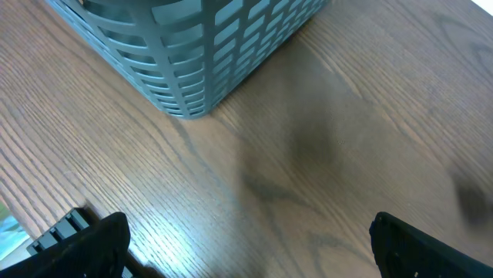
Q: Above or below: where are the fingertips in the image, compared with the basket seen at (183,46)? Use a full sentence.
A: In the image, the fingertips are below the basket seen at (183,46).
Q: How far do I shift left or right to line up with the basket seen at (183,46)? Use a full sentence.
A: I need to move sideways to line up with the basket seen at (183,46), and the move is 4.1 cm to the left.
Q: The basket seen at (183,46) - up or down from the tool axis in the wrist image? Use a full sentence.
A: In this camera frame, the fingers aim at the basket seen at (183,46) once they move up.
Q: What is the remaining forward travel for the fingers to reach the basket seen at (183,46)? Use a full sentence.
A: The fingertips would draw even with the basket seen at (183,46) after a forward move of 9.7 cm.
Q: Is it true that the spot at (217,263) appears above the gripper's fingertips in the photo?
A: No.
